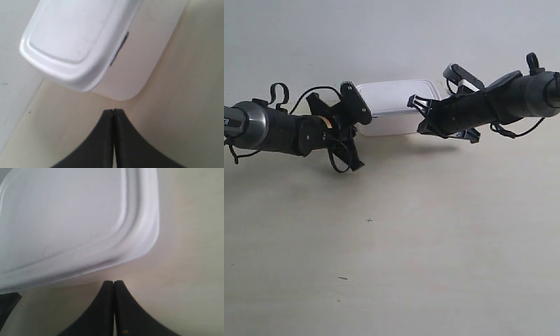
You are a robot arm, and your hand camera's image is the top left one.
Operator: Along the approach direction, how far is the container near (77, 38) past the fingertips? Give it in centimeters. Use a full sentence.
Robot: The forward distance from the fingertips along the gripper's axis to the container near (77, 38) is 2.7 centimeters.
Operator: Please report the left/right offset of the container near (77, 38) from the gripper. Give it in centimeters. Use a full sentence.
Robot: Laterally, the container near (77, 38) lies away from the gripper tips by 2.7 centimeters to the left.
